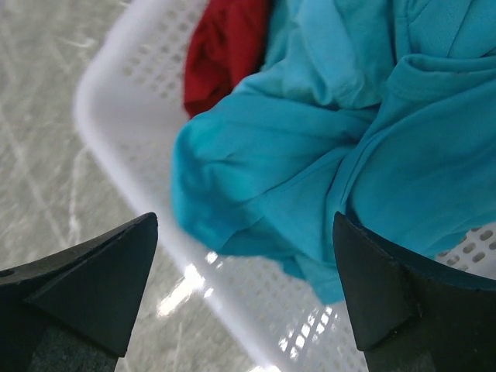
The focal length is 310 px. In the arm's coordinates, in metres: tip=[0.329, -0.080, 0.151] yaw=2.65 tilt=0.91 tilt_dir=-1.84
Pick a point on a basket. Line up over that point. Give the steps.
Basket: pixel (116, 84)
Where the gripper would land: (275, 211)
Gap right in the picture ~ -0.113 m
Gap up in the picture ~ 0.092 m
Picture right, in the arm's axes = (cos(yaw), sin(yaw)) = (cos(2.65), sin(2.65)) = (-0.882, 0.472)
Picture up, in the arm's axes = (-sin(yaw), cos(yaw)) = (-0.472, -0.882)
Move = gap right * picture right + gap up * picture up = -0.113 * (-0.882, 0.472) + 0.092 * (-0.472, -0.882) = (0.056, -0.134) m
New position = tip + move = (0.329, -0.080) + (0.056, -0.134) = (0.385, -0.214) m
Length of the move = sqrt(0.056**2 + (-0.134)**2) = 0.145 m
Lined up already (within 0.02 m)? 0.145 >= 0.02, so no
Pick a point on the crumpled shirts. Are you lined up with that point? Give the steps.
Crumpled shirts: pixel (295, 171)
Where the gripper would land: (275, 211)
Gap right in the picture ~ 0.015 m
Gap up in the picture ~ 0.027 m
Picture right, in the arm's axes = (cos(yaw), sin(yaw)) = (cos(2.65), sin(2.65)) = (-0.882, 0.472)
Picture up, in the arm's axes = (-sin(yaw), cos(yaw)) = (-0.472, -0.882)
Move = gap right * picture right + gap up * picture up = 0.015 * (-0.882, 0.472) + 0.027 * (-0.472, -0.882) = (-0.026, -0.017) m
New position = tip + move = (0.329, -0.080) + (-0.026, -0.017) = (0.303, -0.097) m
Length of the move = sqrt((-0.026)**2 + (-0.017)**2) = 0.031 m
Lined up (within 0.02 m)? 0.031 >= 0.02, so no
